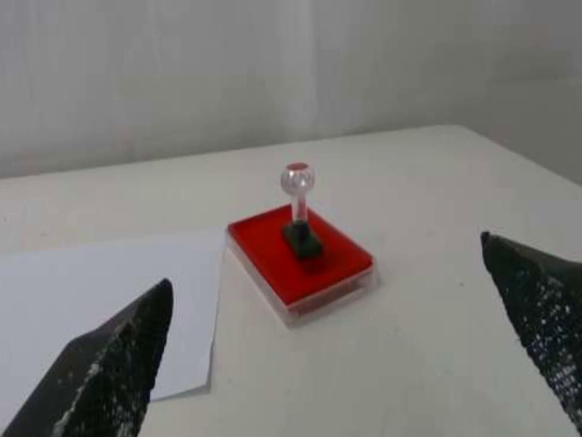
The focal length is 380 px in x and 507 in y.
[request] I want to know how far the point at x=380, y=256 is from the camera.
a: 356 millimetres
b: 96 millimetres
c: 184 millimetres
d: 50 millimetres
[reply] a
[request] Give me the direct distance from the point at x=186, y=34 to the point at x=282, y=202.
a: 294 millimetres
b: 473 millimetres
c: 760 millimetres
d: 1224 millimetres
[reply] a
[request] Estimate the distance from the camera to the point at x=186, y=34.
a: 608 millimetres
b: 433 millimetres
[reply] a
